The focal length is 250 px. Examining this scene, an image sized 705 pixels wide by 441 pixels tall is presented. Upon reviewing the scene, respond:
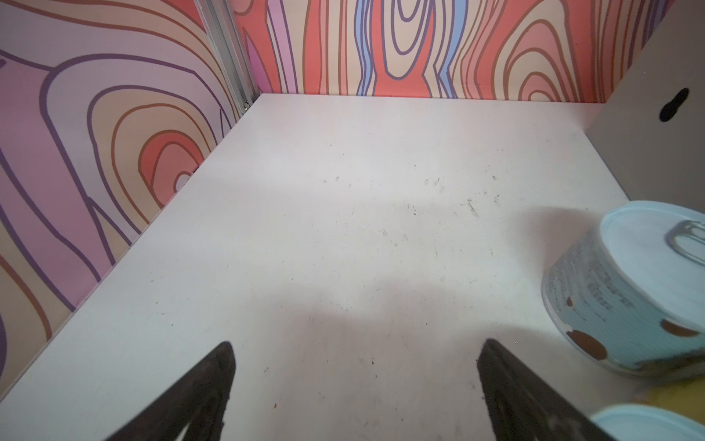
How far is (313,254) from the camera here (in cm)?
21.1

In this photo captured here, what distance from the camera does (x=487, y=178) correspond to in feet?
0.840

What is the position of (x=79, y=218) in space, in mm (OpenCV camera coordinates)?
(-271, 2, 242)

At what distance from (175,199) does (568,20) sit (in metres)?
0.520

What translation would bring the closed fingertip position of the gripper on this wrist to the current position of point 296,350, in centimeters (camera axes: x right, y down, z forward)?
(-3.8, 3.3, 7.1)

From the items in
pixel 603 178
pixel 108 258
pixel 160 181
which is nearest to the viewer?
pixel 603 178

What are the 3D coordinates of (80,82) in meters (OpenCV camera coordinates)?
(-0.259, -0.118, 0.233)

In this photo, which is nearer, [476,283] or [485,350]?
[485,350]

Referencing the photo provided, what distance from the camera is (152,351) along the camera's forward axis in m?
0.170

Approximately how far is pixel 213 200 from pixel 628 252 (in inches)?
12.70

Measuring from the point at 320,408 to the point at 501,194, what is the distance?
228 millimetres

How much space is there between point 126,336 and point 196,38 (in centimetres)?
36.9

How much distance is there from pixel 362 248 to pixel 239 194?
0.149 metres

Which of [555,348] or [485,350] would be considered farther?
[555,348]

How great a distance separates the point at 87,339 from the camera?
0.584ft

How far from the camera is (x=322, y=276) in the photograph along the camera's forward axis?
0.648 feet

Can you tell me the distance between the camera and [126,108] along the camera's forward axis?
27.2 cm

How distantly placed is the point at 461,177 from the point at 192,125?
37.3 cm

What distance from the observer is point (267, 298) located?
189 millimetres

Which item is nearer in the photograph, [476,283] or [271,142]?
[476,283]

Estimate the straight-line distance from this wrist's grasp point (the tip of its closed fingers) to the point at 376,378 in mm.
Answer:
73

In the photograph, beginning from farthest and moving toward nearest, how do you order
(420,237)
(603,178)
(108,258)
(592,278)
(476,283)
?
(108,258) > (603,178) > (420,237) > (476,283) > (592,278)

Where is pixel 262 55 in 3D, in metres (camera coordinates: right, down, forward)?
(-0.154, -0.251, 0.413)

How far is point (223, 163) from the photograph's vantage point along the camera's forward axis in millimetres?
301

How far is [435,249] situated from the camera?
20.7 centimetres

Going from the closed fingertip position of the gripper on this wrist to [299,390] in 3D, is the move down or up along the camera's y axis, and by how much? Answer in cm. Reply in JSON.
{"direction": "down", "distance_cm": 4.8}

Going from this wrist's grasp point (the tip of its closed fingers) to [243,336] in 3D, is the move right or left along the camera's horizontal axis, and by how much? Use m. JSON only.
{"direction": "left", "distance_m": 0.077}
